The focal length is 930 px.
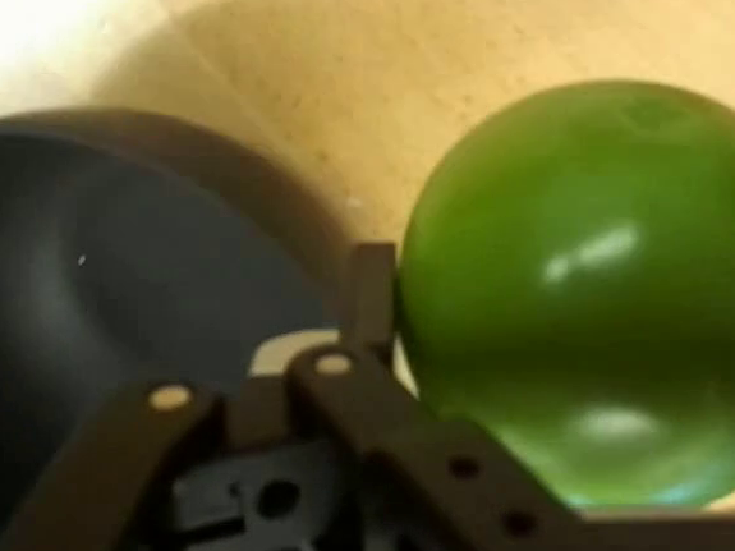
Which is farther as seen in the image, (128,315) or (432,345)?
(128,315)

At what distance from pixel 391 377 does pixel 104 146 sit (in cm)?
15.0

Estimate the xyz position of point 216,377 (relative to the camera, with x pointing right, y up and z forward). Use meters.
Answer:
(-0.054, -0.037, 0.347)

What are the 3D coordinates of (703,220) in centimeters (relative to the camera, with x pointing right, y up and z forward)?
(4.7, 0.8, 12.7)

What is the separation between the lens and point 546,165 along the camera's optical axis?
0.438 ft

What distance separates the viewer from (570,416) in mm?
134

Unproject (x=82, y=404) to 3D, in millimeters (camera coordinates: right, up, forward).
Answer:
(-105, -48, 358)

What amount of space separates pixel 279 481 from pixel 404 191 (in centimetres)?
17.6

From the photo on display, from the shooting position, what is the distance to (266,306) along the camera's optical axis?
32.2 centimetres

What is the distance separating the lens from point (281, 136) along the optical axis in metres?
0.289

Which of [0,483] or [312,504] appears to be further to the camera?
[0,483]

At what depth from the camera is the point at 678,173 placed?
129 millimetres

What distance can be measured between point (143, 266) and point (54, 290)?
1.39 inches

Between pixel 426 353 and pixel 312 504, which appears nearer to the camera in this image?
pixel 312 504

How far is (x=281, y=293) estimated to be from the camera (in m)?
0.317

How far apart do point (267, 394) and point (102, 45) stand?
0.198 meters

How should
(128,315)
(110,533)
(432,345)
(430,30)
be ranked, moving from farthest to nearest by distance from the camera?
(128,315), (430,30), (432,345), (110,533)

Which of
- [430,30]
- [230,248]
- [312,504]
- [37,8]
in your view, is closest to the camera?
[312,504]

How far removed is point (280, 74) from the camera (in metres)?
0.278

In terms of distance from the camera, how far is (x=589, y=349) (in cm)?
13.1

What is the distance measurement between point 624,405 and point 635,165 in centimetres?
3.5

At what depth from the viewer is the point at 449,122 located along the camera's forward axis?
0.270 meters

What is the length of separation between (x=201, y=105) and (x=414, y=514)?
0.220 m
